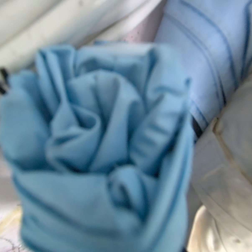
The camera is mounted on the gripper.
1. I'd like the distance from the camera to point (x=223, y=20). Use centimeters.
approximately 7.1 cm
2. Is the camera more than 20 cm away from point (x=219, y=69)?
no
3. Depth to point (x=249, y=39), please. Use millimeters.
approximately 78 mm
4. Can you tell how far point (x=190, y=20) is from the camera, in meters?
approximately 0.071 m
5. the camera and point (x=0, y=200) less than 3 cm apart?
no
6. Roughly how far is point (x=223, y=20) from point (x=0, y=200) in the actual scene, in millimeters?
approximately 143 mm
